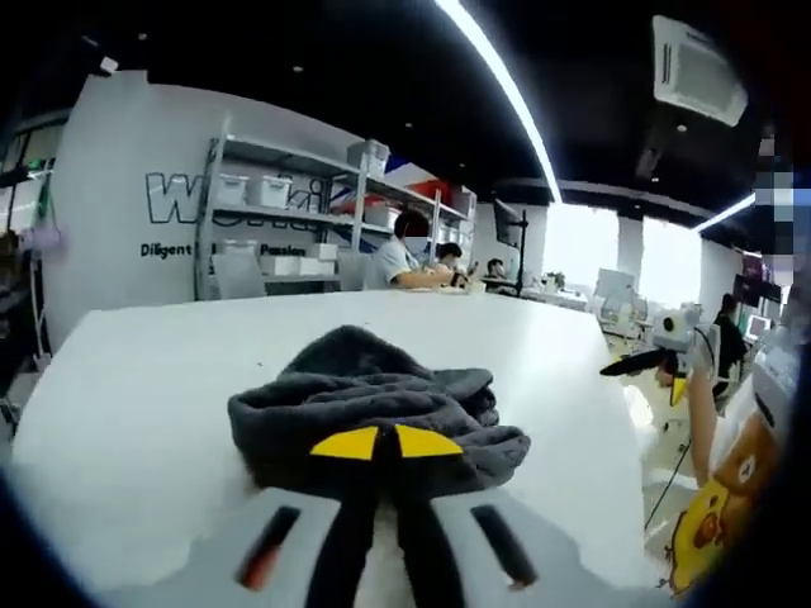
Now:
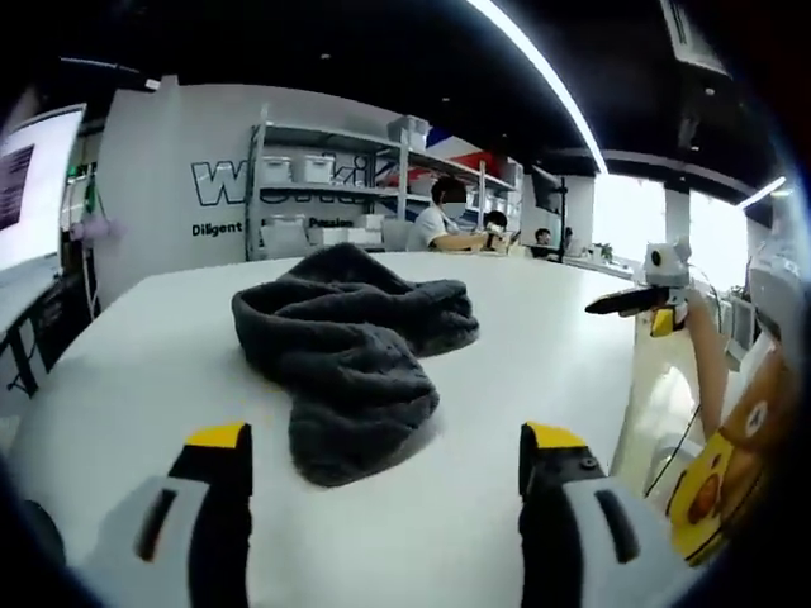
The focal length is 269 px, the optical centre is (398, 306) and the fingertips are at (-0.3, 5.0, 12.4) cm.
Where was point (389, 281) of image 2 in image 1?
[407, 368]
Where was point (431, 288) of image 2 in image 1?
[462, 381]
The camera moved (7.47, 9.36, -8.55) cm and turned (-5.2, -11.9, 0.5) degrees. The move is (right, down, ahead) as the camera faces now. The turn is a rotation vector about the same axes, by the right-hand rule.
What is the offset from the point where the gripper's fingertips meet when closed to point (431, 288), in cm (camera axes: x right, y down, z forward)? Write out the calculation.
Same point in image 1: (462, 381)
Lens distortion: small
Corrected for the turn = (462, 381) rotated by (5.2, 11.9, -0.5) degrees = (524, 359)
Shift in x = 524 - 431 = 93 px
Pixels from centre = 524 - 398 = 126 px
Depth = (focal length · move right - pixels from centre · move ahead) / shift = (269 · 7.47 - 126 · (-8.55)) / 93 = (2009.43 - (-1077.3)) / 93 = 3086.73 / 93 = 33.2 cm
Right of the camera = (x - centre x) · depth / focal length = (431 - 398) · 33.2 / 269 = 4.1 cm
Down from the camera = (y - centre y) · depth / focal length = (288 - 306) · 33.2 / 269 = -2.2 cm
Offset = (right, down, depth) - fingertips = (4.1, -2.2, 33.2) - (-0.3, 5.0, 12.4) = (4.4, -7.2, 20.8) cm
Between the fingers? no
